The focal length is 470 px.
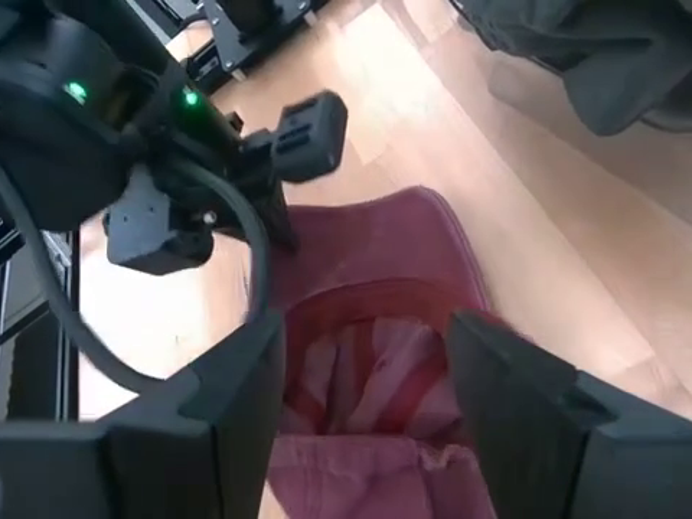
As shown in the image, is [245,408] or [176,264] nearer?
[245,408]

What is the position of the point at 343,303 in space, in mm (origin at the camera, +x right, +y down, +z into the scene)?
(-2, 34, 362)

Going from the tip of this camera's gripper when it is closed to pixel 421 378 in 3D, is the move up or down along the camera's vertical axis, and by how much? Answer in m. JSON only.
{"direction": "down", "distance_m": 0.058}

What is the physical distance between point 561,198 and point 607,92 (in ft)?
0.390

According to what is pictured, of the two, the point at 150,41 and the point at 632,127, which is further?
the point at 632,127

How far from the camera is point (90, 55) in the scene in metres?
0.181

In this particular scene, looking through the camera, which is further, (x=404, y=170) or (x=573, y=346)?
(x=404, y=170)

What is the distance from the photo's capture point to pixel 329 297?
365 millimetres

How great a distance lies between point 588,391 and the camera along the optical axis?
69 mm

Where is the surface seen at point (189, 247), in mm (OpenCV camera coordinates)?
(-80, -6, 235)

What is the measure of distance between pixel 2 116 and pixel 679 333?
33.8cm

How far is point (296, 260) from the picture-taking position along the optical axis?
0.380 meters

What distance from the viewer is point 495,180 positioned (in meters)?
0.355

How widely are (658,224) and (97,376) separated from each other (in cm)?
51.2

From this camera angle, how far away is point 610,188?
1.026 ft

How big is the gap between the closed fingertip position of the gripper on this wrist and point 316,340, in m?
0.255

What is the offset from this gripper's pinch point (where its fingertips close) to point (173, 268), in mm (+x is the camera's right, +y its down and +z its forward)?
(-97, -13, 136)

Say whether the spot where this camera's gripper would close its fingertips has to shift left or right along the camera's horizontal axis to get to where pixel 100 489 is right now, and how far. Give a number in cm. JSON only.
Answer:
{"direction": "left", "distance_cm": 2.4}

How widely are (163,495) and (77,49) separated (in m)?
0.192

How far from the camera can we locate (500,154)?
0.360 meters

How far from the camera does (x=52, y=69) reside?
6.51 inches

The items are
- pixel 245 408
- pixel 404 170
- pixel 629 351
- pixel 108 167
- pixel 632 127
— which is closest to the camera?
pixel 245 408

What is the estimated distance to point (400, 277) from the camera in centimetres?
34.7

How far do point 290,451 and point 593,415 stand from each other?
0.232 m

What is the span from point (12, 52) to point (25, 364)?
222.5cm

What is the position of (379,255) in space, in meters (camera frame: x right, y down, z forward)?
(0.025, -0.003, 0.363)

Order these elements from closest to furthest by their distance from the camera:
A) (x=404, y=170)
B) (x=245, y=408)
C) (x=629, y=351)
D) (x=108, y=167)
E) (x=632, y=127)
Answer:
1. (x=245, y=408)
2. (x=108, y=167)
3. (x=629, y=351)
4. (x=632, y=127)
5. (x=404, y=170)
